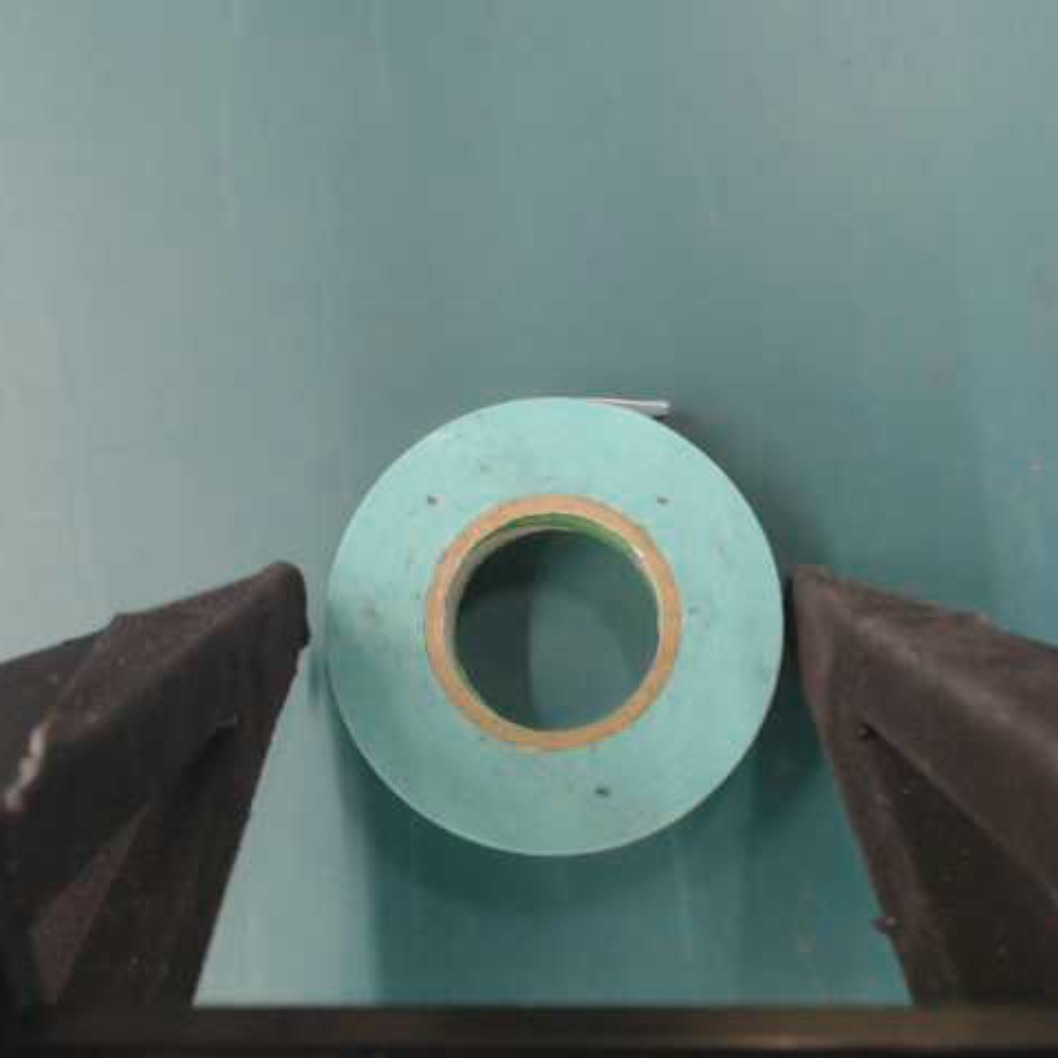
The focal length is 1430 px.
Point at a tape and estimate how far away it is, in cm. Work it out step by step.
Location: (523, 468)
Edge pixels: (327, 627), (781, 627)
Span in pixels = 781 − 327 = 454 px
True span ≈ 5.3 cm
Depth = focal length × true span ÷ span in pixels = 1430 × 5.3 ÷ 454 = 16.7 cm
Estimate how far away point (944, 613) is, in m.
0.130
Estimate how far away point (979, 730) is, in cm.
10.4
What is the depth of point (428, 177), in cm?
18.8
